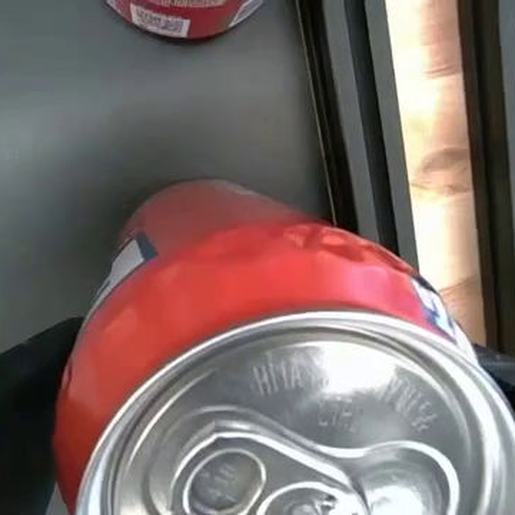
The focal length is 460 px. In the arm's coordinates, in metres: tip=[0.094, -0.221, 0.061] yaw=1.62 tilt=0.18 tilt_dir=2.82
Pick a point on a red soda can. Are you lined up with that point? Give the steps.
Red soda can: at (279, 391)
Going straight down, the gripper lands at: (243, 338)
Gap right in the image ≈ -0.003 m
Gap up in the image ≈ 0.011 m (measured in the arm's xy plane; from this camera angle, the point appears below the landing spot)
Image right, in the arm's axes = (cos(yaw), sin(yaw)) = (cos(1.62), sin(1.62)) = (-0.049, 0.999)
Image up, in the arm's axes = (-sin(yaw), cos(yaw)) = (-0.999, -0.049)
Move = gap right × image right + gap up × image up = -0.003 × (-0.049, 0.999) + 0.011 × (-0.999, -0.049) = (-0.011, -0.004) m
Goal = tip + move = (0.094, -0.221) + (-0.011, -0.004) = (0.083, -0.225) m
Length of the move = √((-0.011)² + (-0.004)²) = 0.012 m
Lined up (within 0.02 m)? 0.012 < 0.02, so yes
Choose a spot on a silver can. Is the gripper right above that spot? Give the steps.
Silver can: at (324, 415)
Going straight down, the gripper lands at: (243, 338)
Gap right in the image ≈ 0.003 m
Gap up in the image ≈ 0.007 m (measured in the arm's xy plane; from this camera angle, the point appears below the landing spot)
Image right, in the arm's axes = (cos(yaw), sin(yaw)) = (cos(1.62), sin(1.62)) = (-0.049, 0.999)
Image up, in the arm's axes = (-sin(yaw), cos(yaw)) = (-0.999, -0.049)
Move = gap right × image right + gap up × image up = 0.003 × (-0.049, 0.999) + 0.007 × (-0.999, -0.049) = (-0.007, 0.003) m
Goal = tip + move = (0.094, -0.221) + (-0.007, 0.003) = (0.087, -0.218) m
Length of the move = √((-0.007)² + 0.003²) = 0.008 m
Lined up (within 0.02 m)? 0.008 < 0.02, so yes
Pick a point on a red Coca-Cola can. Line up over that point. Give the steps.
Red Coca-Cola can: at (206, 22)
Going straight down, the gripper lands at: (243, 338)
Gap right in the image ≈ -0.006 m
Gap up in the image ≈ 0.080 m
Image right, in the arm's axes = (cos(yaw), sin(yaw)) = (cos(1.62), sin(1.62)) = (-0.049, 0.999)
Image up, in the arm's axes = (-sin(yaw), cos(yaw)) = (-0.999, -0.049)
Move = gap right × image right + gap up × image up = -0.006 × (-0.049, 0.999) + 0.080 × (-0.999, -0.049) = (-0.080, -0.010) m
Goal = tip + move = (0.094, -0.221) + (-0.080, -0.010) = (0.014, -0.231) m
Length of the move = √((-0.080)² + (-0.010)²) = 0.081 m
Lined up before the move (within 0.02 m)? 0.081 ≥ 0.02, so no
